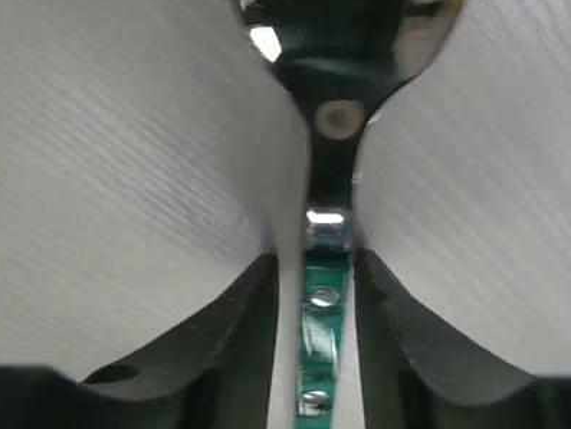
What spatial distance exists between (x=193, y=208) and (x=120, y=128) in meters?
0.026

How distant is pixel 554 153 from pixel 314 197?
0.058m

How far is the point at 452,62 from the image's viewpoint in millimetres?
114

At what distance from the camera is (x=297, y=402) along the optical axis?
174 mm

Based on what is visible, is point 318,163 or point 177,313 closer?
point 318,163

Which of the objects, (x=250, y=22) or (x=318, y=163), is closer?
(x=250, y=22)

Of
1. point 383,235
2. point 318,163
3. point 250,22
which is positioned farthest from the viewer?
point 383,235

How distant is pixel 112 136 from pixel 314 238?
5.1 centimetres

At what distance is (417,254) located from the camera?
0.488 feet

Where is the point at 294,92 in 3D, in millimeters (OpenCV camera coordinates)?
(2, -23, 104)

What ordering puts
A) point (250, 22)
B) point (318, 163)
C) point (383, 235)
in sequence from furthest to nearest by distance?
point (383, 235) → point (318, 163) → point (250, 22)

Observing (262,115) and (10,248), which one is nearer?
(262,115)

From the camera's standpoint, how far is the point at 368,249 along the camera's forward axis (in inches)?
5.78

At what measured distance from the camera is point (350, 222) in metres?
0.132

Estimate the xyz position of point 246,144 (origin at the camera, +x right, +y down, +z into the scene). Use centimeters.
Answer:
(-0.9, -1.6, 12.7)

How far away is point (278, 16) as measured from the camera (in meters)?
0.094

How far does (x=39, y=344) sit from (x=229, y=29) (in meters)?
0.113

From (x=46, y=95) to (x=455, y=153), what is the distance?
9.0 centimetres

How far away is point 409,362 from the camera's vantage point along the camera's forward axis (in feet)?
0.259

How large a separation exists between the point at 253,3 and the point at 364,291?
62 mm

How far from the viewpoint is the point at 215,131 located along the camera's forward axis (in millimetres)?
125

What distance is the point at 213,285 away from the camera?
156 mm

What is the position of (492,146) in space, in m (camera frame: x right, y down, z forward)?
(0.048, -0.016, 0.127)
